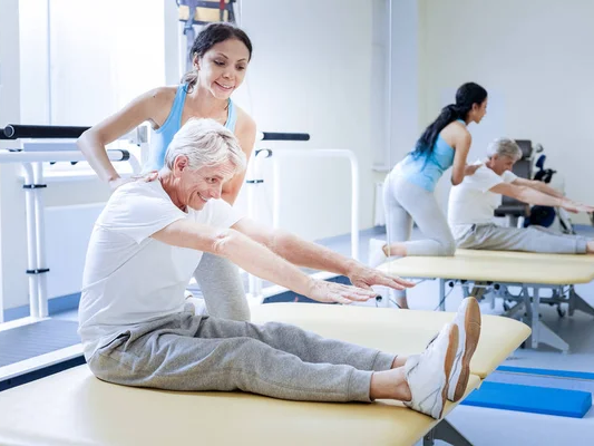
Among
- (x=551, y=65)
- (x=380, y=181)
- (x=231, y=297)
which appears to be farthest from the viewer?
(x=380, y=181)

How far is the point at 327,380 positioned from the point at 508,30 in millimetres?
1999

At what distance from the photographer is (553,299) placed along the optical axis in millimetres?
3736

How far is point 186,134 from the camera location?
1.90 meters

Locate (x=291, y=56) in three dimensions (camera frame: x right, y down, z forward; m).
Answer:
(-0.02, -0.73, 3.82)

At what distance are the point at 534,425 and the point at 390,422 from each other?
4.04ft

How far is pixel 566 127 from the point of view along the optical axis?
332 cm

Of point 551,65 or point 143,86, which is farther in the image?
point 143,86

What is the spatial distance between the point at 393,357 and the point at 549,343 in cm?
168

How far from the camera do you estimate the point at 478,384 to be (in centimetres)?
197

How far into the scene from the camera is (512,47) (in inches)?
130

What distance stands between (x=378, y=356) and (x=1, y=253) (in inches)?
90.7

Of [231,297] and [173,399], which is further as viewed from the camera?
[231,297]

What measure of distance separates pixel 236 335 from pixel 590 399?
145 centimetres

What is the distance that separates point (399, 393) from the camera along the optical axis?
1747 millimetres

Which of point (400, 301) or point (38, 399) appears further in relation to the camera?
point (400, 301)

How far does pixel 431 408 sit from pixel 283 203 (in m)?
2.31

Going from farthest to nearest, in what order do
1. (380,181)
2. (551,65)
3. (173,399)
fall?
(380,181)
(551,65)
(173,399)

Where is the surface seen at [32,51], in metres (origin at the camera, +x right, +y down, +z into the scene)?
(-1.09, -0.71, 3.63)

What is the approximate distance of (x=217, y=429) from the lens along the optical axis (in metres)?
1.65

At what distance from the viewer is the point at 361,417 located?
169 cm

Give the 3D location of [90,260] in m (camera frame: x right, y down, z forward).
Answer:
(-0.45, 0.08, 1.92)

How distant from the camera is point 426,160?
11.9 ft
